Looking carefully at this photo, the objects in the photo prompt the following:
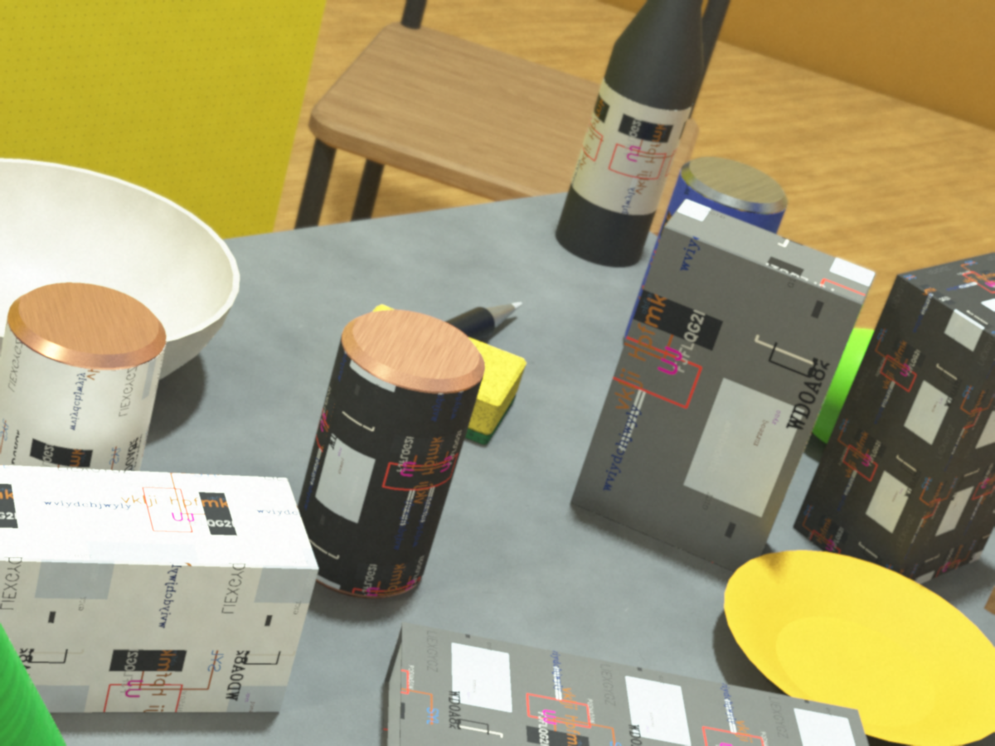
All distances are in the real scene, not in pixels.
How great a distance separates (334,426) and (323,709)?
0.126 metres

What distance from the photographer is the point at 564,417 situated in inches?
42.79

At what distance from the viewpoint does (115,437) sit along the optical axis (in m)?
0.804

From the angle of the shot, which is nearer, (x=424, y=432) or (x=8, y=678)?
(x=8, y=678)

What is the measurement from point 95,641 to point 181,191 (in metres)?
0.866

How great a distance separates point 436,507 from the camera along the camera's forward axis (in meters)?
0.881

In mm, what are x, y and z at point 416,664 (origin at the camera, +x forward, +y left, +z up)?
(808, 34, -122)

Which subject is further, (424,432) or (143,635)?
(424,432)

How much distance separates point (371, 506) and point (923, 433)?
296mm

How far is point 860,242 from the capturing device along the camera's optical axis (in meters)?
3.568

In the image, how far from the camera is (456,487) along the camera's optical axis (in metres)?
0.995

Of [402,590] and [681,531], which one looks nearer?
[402,590]

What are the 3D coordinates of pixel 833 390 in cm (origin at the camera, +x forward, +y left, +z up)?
(110.2, -19.2, -1.0)

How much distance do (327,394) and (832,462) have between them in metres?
0.299

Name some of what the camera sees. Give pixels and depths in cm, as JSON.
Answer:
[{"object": "plate", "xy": [865, 646], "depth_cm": 96.2}]

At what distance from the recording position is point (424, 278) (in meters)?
1.188

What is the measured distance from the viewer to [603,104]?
4.047 ft

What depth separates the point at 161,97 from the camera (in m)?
1.514
